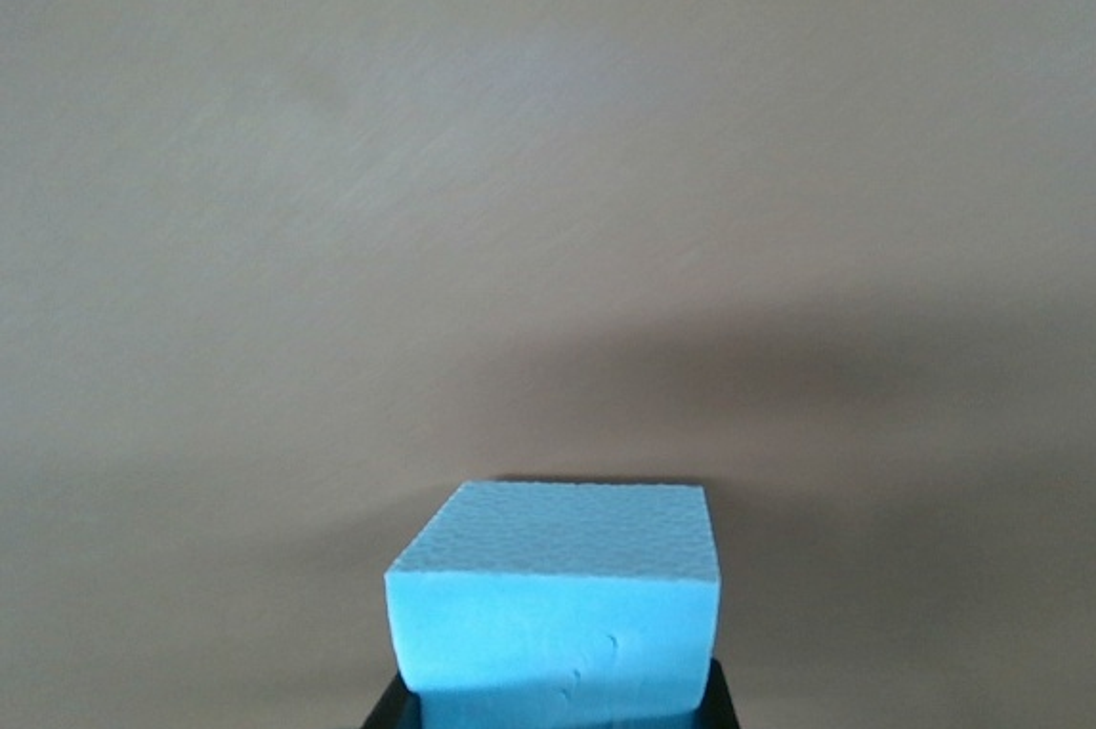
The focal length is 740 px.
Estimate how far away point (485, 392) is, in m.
0.191
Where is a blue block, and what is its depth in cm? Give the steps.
Position in the image: (554, 605)
Edges: (404, 675), (705, 680)
Size in the image = √((705 − 404)² + (680 − 675)²) = 301 px
Actual size ≈ 5.6 cm
Depth = focal length × actual size ÷ size in the image = 740 × 5.6 ÷ 301 = 13.8 cm
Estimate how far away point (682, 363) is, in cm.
18.9
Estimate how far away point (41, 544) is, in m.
0.201
